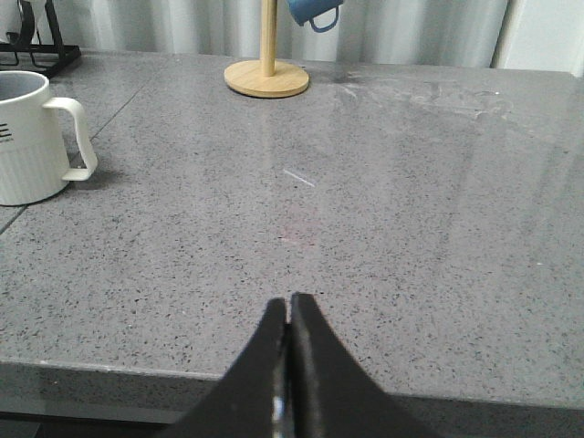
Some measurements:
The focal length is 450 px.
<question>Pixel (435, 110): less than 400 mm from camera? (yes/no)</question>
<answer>No.</answer>
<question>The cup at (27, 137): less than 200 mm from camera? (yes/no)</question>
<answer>No.</answer>
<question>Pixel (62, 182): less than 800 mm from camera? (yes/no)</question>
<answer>Yes.</answer>
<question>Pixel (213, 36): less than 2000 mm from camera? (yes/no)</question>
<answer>Yes.</answer>
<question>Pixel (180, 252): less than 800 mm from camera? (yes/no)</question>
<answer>Yes.</answer>
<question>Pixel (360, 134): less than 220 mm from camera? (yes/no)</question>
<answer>No.</answer>
